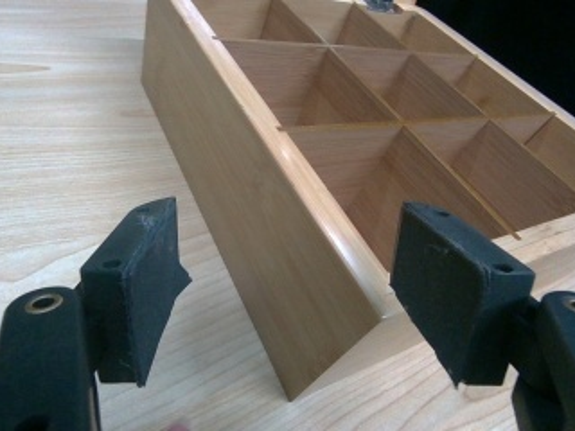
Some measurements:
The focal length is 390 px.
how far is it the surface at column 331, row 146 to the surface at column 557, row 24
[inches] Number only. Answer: 53
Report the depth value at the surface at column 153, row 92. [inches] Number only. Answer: 10
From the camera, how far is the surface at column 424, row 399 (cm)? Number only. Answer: 18
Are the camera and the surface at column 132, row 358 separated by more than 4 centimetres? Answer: yep
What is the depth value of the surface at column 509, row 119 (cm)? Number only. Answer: 24
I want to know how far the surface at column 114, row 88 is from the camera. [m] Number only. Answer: 0.25
